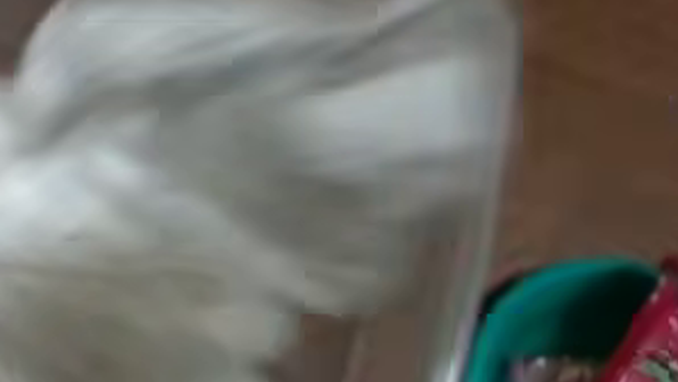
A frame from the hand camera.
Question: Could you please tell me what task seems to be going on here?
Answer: Something whitish in or behind clear plastic seems to be being handled, though the blur makes the exact task unclear.

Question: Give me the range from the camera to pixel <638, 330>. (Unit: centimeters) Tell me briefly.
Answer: The depth is 21.7 cm.

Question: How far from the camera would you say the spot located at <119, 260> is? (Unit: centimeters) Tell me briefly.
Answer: Depth: 23.1 cm.

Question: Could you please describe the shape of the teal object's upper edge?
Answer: Its upper edge is curved and rounded.

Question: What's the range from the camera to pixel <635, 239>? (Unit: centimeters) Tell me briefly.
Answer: Roughly 28.6 cm.

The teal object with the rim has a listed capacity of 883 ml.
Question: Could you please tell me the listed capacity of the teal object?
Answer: 883 ml

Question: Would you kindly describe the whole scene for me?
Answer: A blurry, whitish mass and a clear plastic item with a straight edge fill much of the view, against a brown surface. At the lower right there is a teal object with a curved rim, with something red beside it.

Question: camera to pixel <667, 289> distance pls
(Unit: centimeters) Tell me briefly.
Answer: I'd estimate 22.0 cm.

